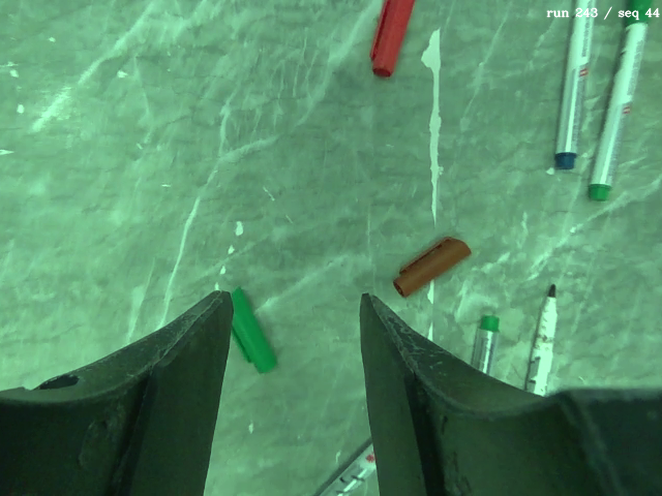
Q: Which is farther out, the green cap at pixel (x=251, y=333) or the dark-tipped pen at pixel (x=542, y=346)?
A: the dark-tipped pen
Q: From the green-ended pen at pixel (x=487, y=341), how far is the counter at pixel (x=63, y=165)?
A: ~22.4 cm
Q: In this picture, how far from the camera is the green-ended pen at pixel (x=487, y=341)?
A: 23.6 cm or so.
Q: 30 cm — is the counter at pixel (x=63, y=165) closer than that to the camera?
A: yes
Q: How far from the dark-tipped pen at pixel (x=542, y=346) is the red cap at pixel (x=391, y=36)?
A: Straight line: 18.0 cm.
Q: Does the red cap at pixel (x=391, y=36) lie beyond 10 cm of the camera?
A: yes
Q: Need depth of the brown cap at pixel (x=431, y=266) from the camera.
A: The brown cap at pixel (x=431, y=266) sits about 22.8 cm away.
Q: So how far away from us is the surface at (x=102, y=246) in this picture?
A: I'd say 20.2 cm.
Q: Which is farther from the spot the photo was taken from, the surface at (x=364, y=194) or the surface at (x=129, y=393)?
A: The surface at (x=364, y=194) is deeper.
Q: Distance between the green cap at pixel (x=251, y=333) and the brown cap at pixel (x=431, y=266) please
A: It comes to 9.5 cm.
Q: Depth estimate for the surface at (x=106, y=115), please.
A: It's 20.2 cm away.
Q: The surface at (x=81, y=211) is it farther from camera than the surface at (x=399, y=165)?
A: no
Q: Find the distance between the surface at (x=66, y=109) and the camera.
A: Approximately 19.8 cm.
